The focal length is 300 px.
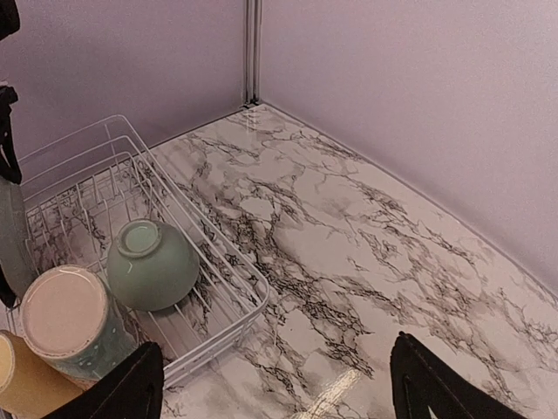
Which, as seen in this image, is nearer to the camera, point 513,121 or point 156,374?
point 156,374

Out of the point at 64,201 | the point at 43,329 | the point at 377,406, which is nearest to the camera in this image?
the point at 43,329

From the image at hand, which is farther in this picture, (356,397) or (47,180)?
(47,180)

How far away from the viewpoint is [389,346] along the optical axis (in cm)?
31.1

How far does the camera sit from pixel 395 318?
13.29 inches

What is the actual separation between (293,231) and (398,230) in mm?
167

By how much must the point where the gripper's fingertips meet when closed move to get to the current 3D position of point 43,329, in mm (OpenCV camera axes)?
(-154, 30, 56)

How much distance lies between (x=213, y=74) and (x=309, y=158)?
323 mm

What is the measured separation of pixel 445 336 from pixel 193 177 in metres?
0.459

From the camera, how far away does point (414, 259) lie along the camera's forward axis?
402 mm

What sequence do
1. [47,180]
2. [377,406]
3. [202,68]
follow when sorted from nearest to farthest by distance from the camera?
[377,406], [47,180], [202,68]

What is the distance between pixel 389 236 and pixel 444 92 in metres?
0.248

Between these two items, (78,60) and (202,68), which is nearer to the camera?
(78,60)

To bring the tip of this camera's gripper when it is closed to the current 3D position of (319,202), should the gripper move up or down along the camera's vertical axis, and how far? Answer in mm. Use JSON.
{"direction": "up", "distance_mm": 60}

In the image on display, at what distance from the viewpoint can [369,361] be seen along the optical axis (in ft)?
0.982

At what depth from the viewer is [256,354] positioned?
0.998ft

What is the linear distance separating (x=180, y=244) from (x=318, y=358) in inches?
7.82

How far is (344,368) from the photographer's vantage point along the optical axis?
294mm

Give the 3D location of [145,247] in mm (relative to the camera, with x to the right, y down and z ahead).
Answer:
(-135, 43, 301)

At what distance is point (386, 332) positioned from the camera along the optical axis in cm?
32.4

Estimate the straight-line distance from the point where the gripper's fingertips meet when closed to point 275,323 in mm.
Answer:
253

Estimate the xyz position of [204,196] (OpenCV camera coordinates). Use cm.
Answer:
(-10.8, -1.7, 47.5)

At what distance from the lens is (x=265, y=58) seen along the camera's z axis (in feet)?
2.195

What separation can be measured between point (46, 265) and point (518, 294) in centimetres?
73.3

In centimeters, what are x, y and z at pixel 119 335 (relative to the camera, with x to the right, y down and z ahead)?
(-10.7, 9.0, 18.0)

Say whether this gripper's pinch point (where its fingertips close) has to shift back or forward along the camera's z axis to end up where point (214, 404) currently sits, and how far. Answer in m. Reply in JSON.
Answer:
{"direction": "forward", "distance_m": 0.168}

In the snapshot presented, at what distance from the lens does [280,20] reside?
575mm
